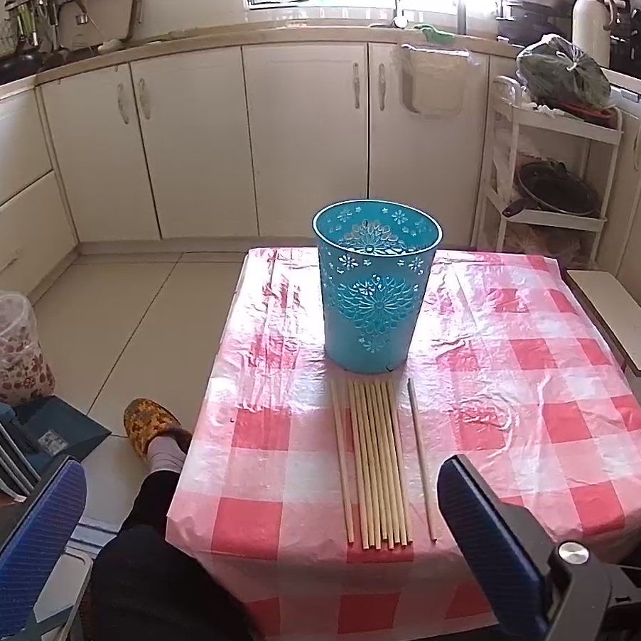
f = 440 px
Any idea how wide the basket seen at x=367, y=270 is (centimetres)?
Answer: 10.5 centimetres.
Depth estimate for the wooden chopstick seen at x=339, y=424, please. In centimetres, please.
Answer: 42.3 centimetres.
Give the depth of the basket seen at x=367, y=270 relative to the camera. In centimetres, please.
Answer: 38.5 centimetres.
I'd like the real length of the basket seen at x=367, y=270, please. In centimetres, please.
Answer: 19.3 centimetres.
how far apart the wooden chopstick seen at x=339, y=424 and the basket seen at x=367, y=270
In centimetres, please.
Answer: 15.3 centimetres.
